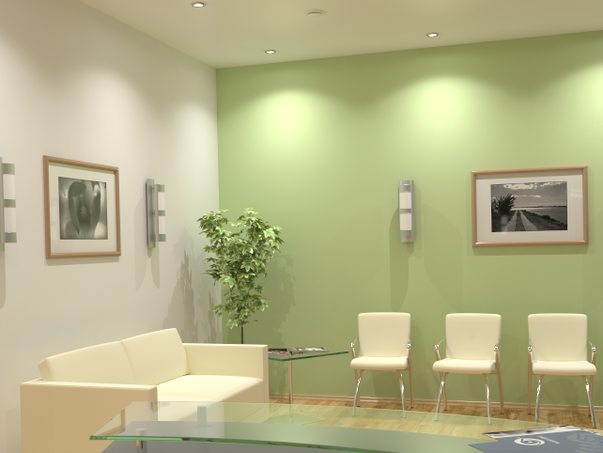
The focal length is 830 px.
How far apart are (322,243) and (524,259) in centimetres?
190

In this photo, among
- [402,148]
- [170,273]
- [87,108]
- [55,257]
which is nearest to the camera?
[55,257]

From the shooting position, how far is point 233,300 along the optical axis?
7.86 metres

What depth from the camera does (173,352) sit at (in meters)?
6.48

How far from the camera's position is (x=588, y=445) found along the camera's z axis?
164 centimetres

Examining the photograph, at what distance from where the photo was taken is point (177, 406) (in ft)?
6.84

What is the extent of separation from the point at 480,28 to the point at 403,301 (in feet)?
8.37

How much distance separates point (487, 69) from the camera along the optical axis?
777cm

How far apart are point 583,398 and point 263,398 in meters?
2.97

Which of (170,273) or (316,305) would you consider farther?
(316,305)

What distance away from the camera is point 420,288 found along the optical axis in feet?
25.9

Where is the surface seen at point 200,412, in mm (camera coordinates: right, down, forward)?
(-247, 453, 2009)

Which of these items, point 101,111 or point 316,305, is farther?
point 316,305

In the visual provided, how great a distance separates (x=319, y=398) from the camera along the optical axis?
8.16 meters

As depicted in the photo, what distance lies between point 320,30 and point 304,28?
0.52 feet

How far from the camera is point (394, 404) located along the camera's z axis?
7.90m

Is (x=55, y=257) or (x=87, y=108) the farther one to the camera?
(x=87, y=108)

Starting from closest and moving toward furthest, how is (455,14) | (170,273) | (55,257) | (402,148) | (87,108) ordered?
(55,257) → (87,108) → (455,14) → (170,273) → (402,148)

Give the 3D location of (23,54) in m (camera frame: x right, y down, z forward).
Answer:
(-1.81, -1.12, 5.39)

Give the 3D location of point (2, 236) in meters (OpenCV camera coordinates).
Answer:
(-1.80, 0.06, 4.94)

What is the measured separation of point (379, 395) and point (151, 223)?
2.80 meters

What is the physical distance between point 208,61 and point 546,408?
4.54m

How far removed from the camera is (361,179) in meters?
8.08
